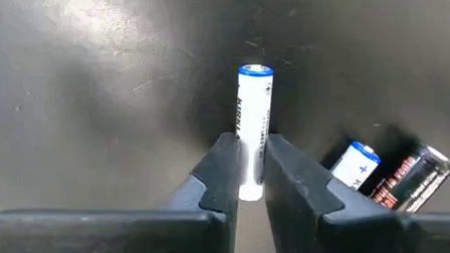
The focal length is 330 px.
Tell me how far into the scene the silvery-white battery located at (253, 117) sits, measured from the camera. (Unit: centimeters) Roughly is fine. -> 10cm or so.
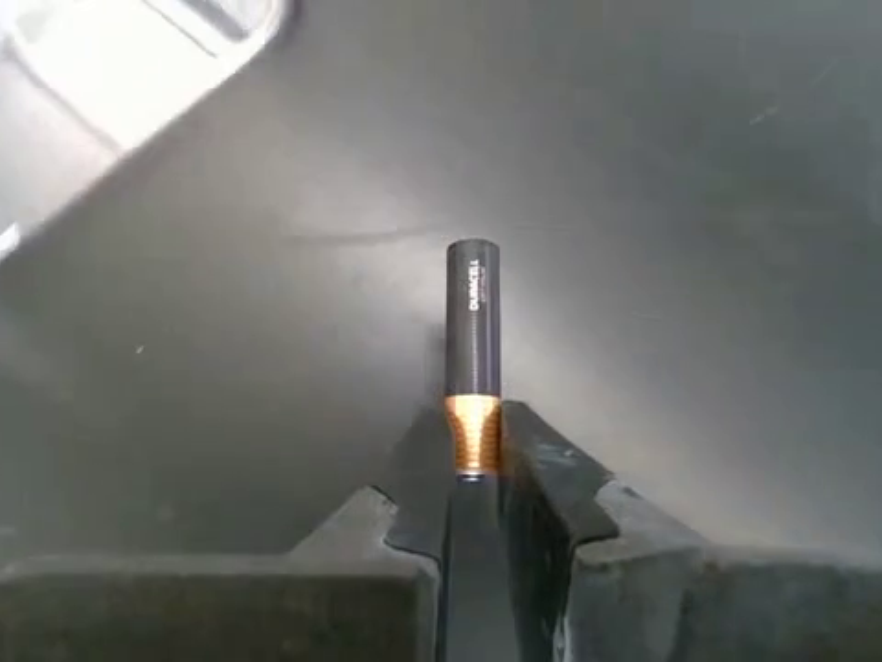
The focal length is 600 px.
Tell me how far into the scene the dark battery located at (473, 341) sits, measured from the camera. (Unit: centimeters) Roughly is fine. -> 10cm or so.
